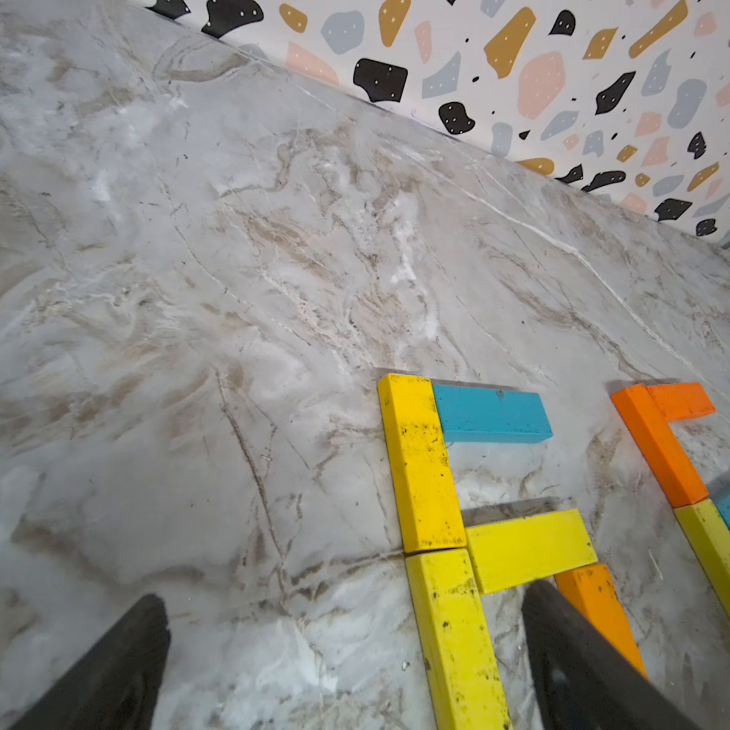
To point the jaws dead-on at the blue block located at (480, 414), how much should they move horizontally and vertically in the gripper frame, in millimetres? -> 92 right, 43 down
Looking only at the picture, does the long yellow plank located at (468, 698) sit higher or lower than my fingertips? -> lower
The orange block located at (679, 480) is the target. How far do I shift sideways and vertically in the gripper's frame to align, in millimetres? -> 258 right, 111 down
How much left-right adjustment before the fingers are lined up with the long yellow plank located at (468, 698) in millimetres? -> 58 right
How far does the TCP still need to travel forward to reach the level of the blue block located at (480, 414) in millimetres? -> 152
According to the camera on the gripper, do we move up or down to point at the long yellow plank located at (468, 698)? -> down
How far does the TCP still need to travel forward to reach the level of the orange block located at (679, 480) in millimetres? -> 176
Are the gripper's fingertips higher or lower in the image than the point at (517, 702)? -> higher
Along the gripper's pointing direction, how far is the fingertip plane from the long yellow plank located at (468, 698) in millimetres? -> 35
